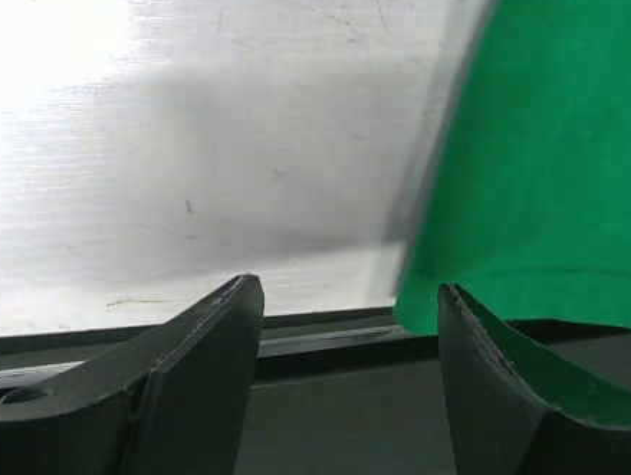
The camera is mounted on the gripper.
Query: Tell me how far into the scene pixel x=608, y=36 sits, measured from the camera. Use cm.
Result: 13.5 centimeters.
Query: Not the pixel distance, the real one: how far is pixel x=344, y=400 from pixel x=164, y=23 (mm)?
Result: 144 millimeters.
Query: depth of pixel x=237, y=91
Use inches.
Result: 5.3 inches.
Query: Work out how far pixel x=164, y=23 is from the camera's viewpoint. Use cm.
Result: 12.4 centimeters.
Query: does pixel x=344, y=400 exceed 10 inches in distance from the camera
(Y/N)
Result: N.
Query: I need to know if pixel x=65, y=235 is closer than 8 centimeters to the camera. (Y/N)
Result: N.
